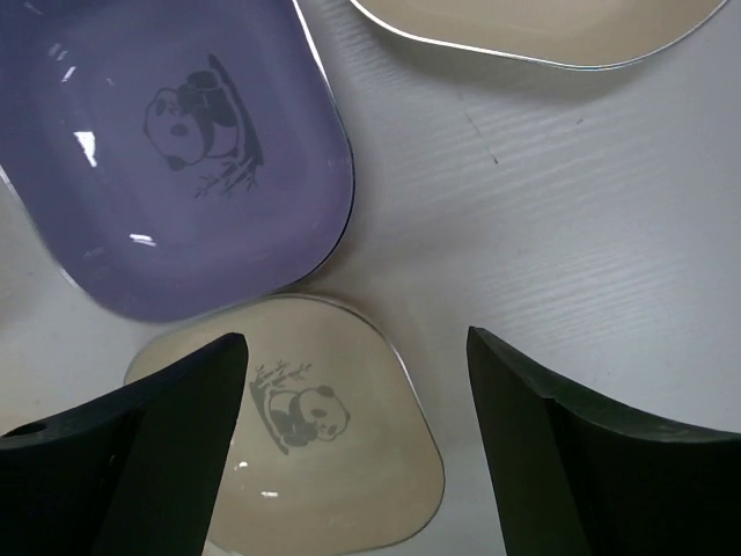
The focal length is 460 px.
- can u tell if the purple plate near (176, 159) is left or right of gripper
Reply in plain English.
- That's left.
- How far must I push the gripper forward so the fingertips line up with the purple plate near (176, 159)? Roughly is fine. Reply in plain English.
- 0.10 m in the pointing direction.
